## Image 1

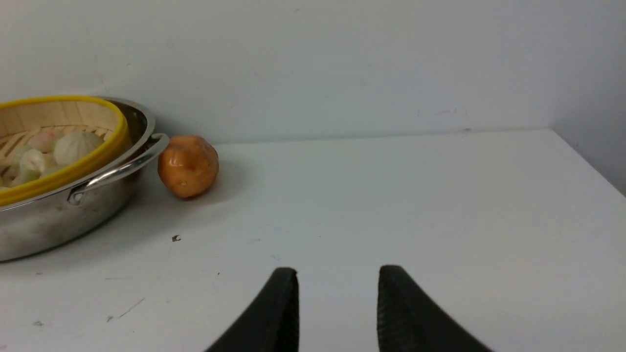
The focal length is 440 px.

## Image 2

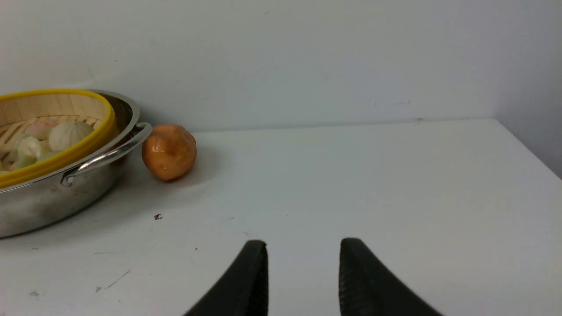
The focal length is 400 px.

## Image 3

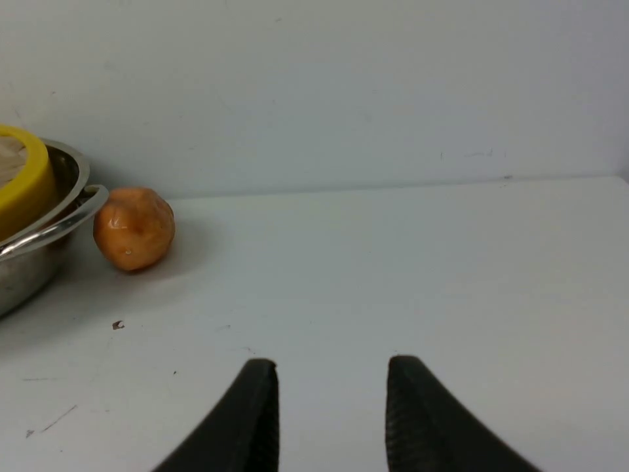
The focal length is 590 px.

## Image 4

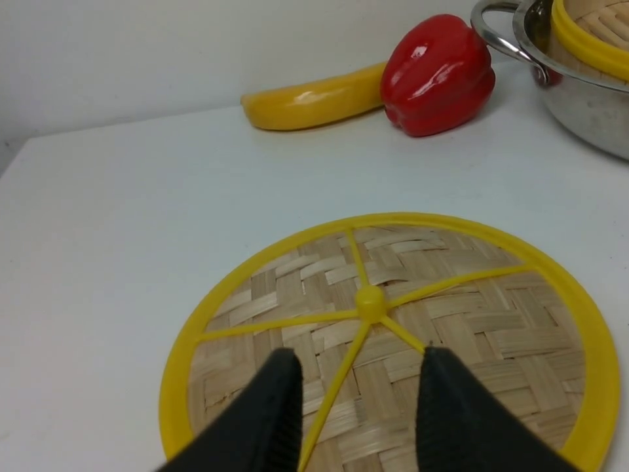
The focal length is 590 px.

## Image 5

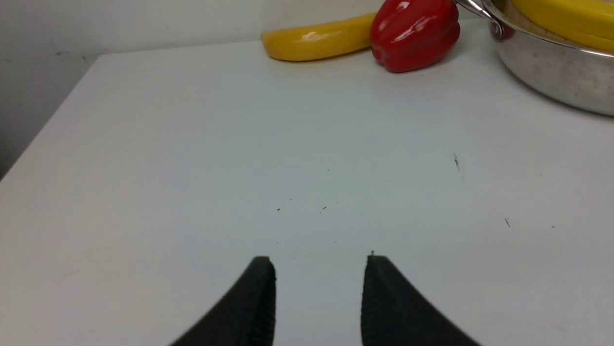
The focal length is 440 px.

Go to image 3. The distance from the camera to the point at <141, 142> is 55.1 cm.
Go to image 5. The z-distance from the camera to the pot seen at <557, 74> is 36.2 cm.
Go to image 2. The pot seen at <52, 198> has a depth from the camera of 37.3 cm.
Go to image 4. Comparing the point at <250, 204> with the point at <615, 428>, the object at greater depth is the point at <250, 204>.
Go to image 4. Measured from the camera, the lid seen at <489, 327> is 28.2 cm away.
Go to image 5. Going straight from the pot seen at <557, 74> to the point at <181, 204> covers 31.9 cm.
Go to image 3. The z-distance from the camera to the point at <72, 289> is 44.4 cm.
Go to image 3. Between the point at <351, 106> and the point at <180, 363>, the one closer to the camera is the point at <180, 363>.
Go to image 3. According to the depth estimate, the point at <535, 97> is 51.4 cm from the camera.
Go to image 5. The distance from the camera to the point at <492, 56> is 47.2 cm.
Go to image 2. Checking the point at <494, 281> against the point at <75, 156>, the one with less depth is the point at <494, 281>.
